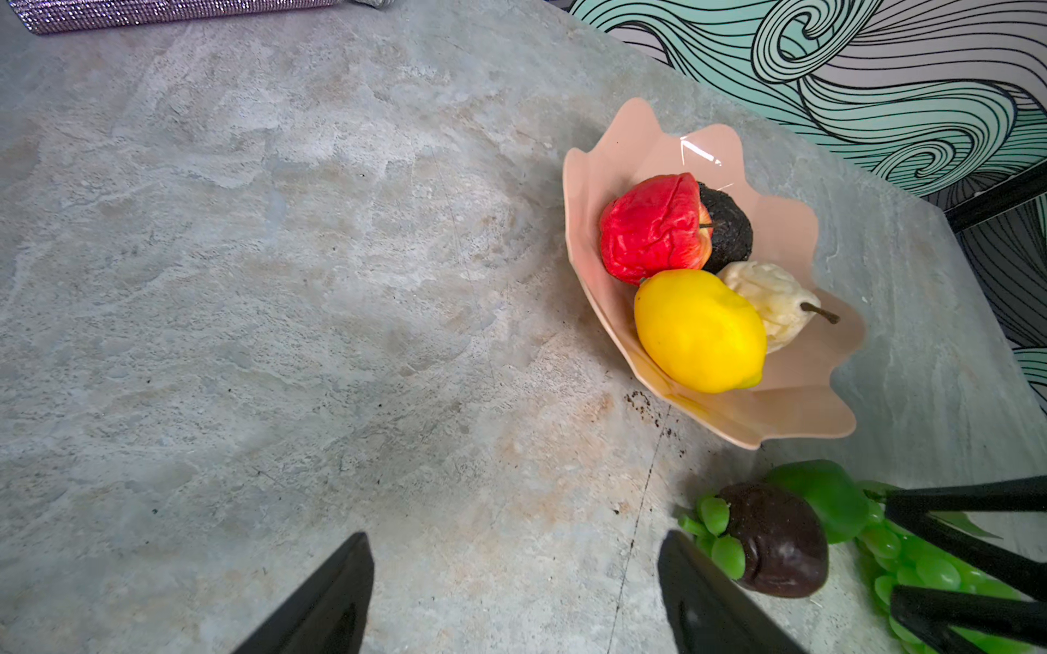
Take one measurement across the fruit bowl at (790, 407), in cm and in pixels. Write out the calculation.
Actual size: about 24.2 cm
Edge pixels: (612, 120), (817, 438)
Size in pixels = sqrt((817 - 612)^2 + (438 - 120)^2) = 378 px
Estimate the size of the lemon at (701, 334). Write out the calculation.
Actual size: about 7.4 cm
Edge pixels: (690, 269), (711, 393)
Size in pixels = sqrt((711 - 690)^2 + (393 - 269)^2) = 126 px
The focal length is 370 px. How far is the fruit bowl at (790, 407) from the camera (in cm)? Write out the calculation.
Depth = focal length * actual size / size in pixels = 370 * 24.2 / 378 = 23.7 cm
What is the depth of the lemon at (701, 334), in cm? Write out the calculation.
Depth = focal length * actual size / size in pixels = 370 * 7.4 / 126 = 21.7 cm
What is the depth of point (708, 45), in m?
0.467
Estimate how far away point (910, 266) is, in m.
0.502
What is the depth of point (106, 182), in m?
0.194
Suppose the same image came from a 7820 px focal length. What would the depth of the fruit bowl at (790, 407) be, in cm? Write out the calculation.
Depth = focal length * actual size / size in pixels = 7820 * 24.2 / 378 = 500.6 cm
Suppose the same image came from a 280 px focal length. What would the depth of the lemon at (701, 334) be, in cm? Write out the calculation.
Depth = focal length * actual size / size in pixels = 280 * 7.4 / 126 = 16.4 cm
